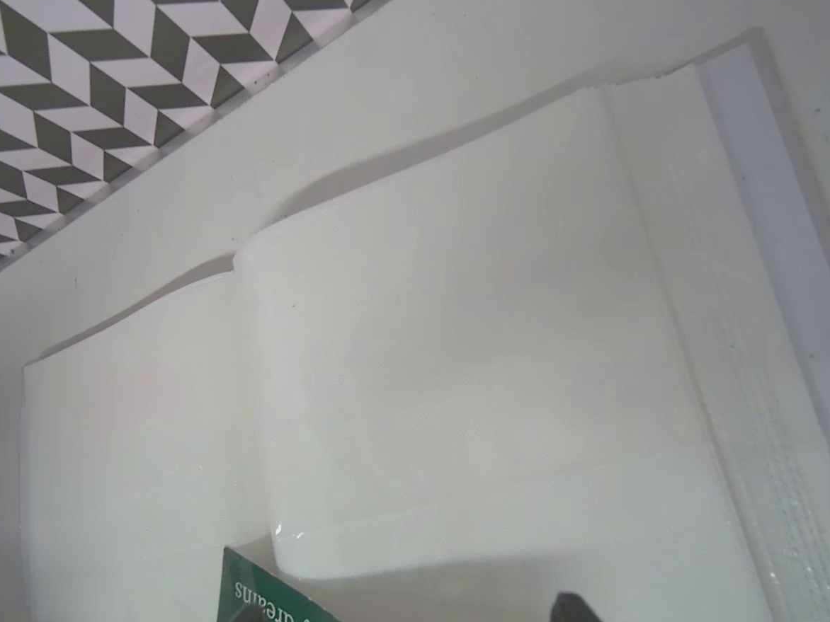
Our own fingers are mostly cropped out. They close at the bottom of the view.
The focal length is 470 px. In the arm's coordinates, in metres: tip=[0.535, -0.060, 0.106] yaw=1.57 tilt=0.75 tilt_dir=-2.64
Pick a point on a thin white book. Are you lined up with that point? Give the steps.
Thin white book: pixel (479, 394)
Where the gripper would land if lowered vertically: (476, 537)
Gap right in the picture: about 0.003 m
Gap up in the picture: about 0.049 m
Picture right, in the arm's axes = (cos(yaw), sin(yaw)) = (cos(1.57), sin(1.57)) = (0.001, 1.000)
Picture up, in the arm's axes = (-sin(yaw), cos(yaw)) = (-1.000, 0.001)
Move = gap right * picture right + gap up * picture up = 0.003 * (0.001, 1.000) + 0.049 * (-1.000, 0.001) = (-0.049, 0.003) m
Goal = tip + move = (0.535, -0.060) + (-0.049, 0.003) = (0.486, -0.057) m
Distance to move = sqrt((-0.049)^2 + 0.003^2) = 0.049 m
Lined up (within 0.02 m)? 0.049 >= 0.02, so no
